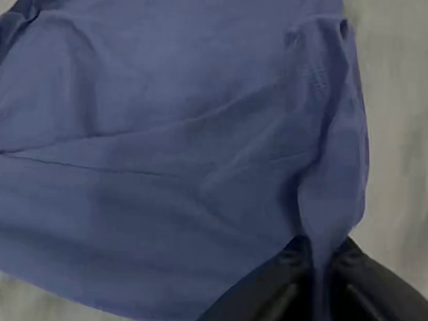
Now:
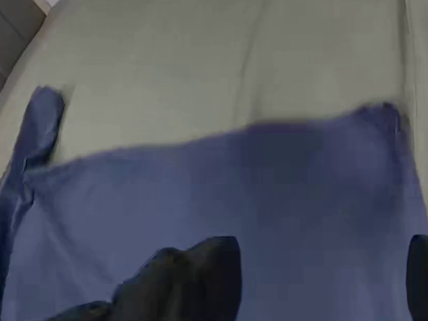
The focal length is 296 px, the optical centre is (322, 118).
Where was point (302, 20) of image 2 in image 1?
out of view
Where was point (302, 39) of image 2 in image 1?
out of view
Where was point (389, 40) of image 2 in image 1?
out of view
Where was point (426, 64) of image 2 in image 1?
out of view
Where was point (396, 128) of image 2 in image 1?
out of view
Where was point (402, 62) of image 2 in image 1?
out of view
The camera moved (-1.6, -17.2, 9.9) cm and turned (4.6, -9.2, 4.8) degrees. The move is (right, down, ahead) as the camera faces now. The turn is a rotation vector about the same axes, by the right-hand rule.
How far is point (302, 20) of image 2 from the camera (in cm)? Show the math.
In image 1: out of view, so can't triangulate
Depth by eye: about 28.6 cm
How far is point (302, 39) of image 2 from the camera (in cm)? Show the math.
In image 1: out of view, so can't triangulate
Depth by eye: about 27.1 cm
